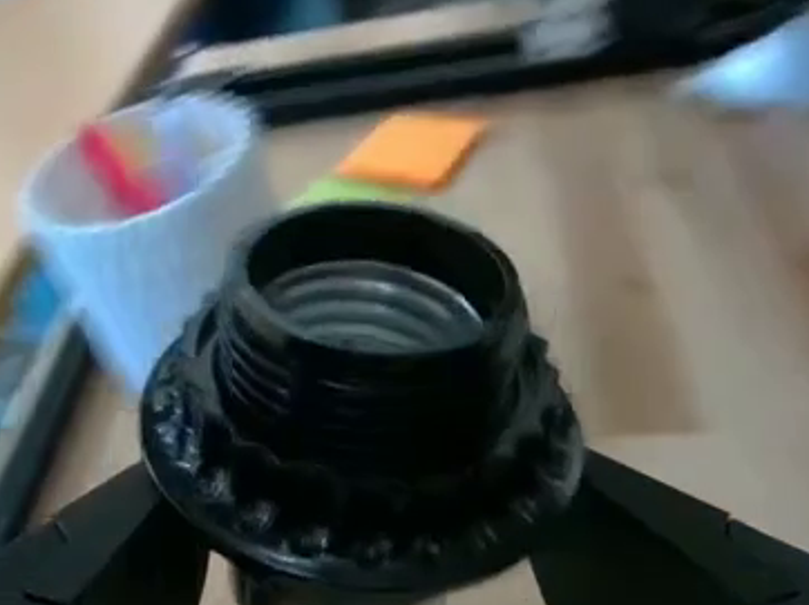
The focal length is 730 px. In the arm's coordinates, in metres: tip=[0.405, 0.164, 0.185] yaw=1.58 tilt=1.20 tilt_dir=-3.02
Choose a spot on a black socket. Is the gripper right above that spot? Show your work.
Black socket: at (360, 434)
Spot straight below the gripper: (375, 462)
Error right in the picture ≈ 0.006 m (measured in the arm's xy plane; from this camera angle, the point appears left of the landing spot)
Error up in the picture ≈ -0.025 m (measured in the arm's xy plane; from this camera angle, the point appears above the landing spot)
Picture right, in the arm's axes = (cos(yaw), sin(yaw)) = (cos(1.58), sin(1.58)) = (-0.009, 1.000)
Picture up, in the arm's axes = (-sin(yaw), cos(yaw)) = (-1.000, -0.009)
Move = error right · picture right + error up · picture up = 0.006 · (-0.009, 1.000) + (-0.025) · (-1.000, -0.009) = (0.025, 0.006) m
New position = tip + move = (0.405, 0.164) + (0.025, 0.006) = (0.430, 0.170) m
Length of the move = √(0.025² + 0.006²) = 0.026 m
Lined up (within 0.02 m)? 0.026 ≥ 0.02, so no
